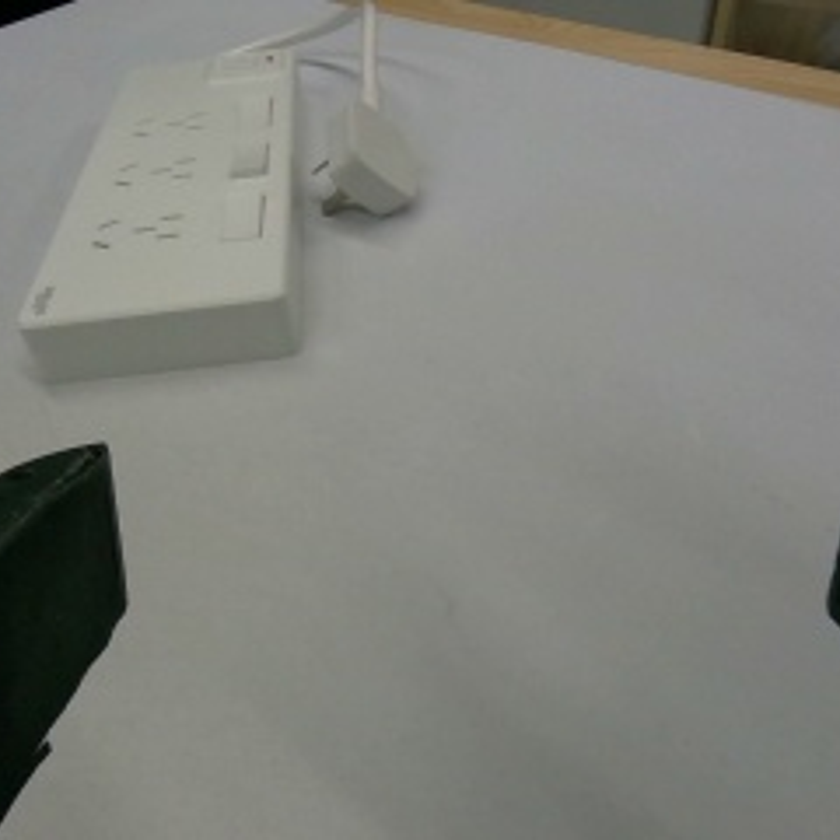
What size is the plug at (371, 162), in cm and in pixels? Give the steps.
Actual size: about 3.9 cm
Edges: (371, 110), (371, 211)
Size in pixels = 211 - 110 = 101 px
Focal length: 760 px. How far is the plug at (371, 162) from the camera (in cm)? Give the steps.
Depth = focal length * actual size / size in pixels = 760 * 3.9 / 101 = 29.3 cm
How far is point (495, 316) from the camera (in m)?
0.259
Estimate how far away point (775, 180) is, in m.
0.308
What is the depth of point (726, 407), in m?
0.221
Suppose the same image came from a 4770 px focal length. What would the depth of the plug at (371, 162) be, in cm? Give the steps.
Depth = focal length * actual size / size in pixels = 4770 * 3.9 / 101 = 184.2 cm
